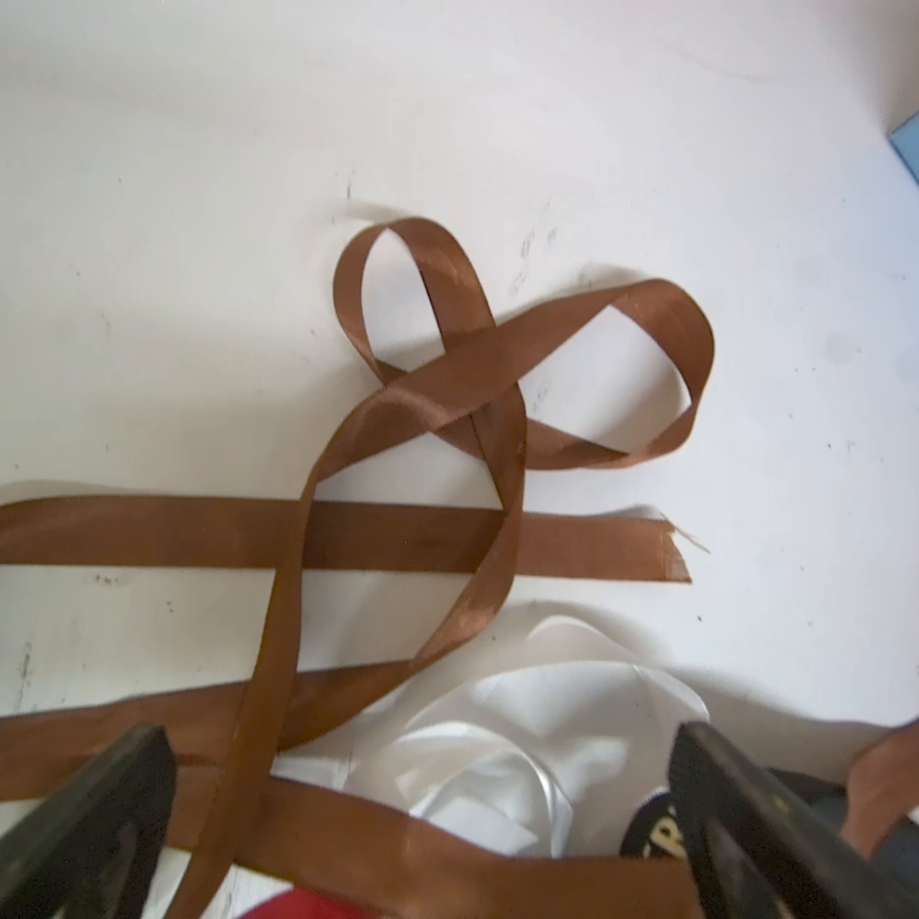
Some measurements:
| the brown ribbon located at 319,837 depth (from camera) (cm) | 14.5 |
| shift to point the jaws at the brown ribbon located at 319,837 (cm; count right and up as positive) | (-2.9, -6.7) |
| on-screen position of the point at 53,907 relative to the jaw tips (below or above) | below |
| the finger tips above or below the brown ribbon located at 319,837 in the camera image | above |
